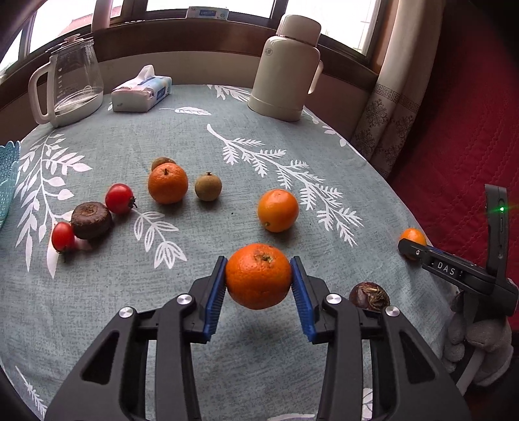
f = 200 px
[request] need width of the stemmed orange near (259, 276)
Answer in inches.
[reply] My estimate is 1.5 in.
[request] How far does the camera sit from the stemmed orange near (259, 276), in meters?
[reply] Its depth is about 0.098 m.
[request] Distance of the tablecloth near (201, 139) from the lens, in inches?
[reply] Roughly 10.5 in from the viewpoint.
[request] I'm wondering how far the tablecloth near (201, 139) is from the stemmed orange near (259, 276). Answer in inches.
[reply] Roughly 9.1 in.
